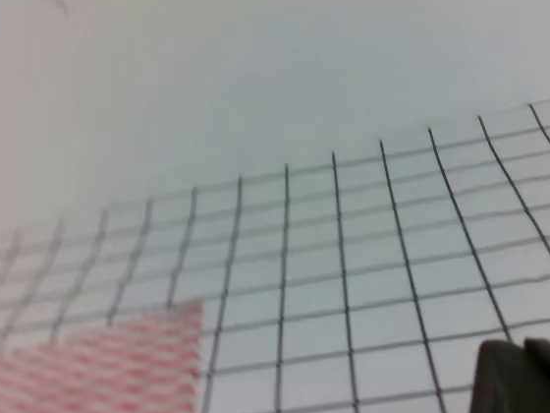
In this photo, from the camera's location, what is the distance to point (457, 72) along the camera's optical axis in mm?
571

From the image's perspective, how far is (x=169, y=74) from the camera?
565 mm

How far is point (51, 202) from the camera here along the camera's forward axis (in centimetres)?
63.6

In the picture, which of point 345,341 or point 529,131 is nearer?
point 345,341

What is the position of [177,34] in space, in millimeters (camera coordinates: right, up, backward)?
(-88, 154, -545)

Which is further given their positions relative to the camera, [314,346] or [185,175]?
[185,175]

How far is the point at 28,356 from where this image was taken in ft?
1.561

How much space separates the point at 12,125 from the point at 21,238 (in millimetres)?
129

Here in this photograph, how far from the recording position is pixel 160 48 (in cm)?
55.1

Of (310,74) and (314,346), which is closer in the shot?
(314,346)

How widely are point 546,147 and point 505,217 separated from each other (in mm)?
107

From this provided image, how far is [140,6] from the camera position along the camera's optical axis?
53.1cm

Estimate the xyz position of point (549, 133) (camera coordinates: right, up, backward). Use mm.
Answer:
(245, 65, -542)

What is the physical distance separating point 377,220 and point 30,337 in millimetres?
305

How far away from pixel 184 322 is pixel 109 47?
26.1 cm

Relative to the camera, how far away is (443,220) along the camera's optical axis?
47.8cm

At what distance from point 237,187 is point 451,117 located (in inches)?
8.83

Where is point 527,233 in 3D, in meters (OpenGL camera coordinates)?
(0.184, -0.020, -0.438)

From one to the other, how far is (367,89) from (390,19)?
6.7 centimetres

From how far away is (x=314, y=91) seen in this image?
577 millimetres

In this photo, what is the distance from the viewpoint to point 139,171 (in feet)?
2.032
